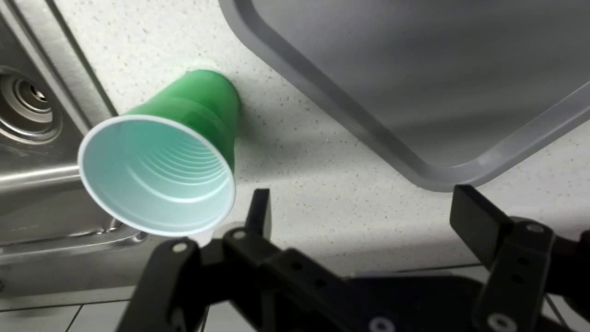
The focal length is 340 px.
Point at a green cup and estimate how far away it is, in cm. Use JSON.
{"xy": [156, 160], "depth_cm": 25.9}
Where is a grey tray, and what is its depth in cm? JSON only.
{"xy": [449, 79], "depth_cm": 28.0}
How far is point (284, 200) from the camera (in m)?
0.368
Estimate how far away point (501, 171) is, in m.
0.319
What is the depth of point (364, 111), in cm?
29.8
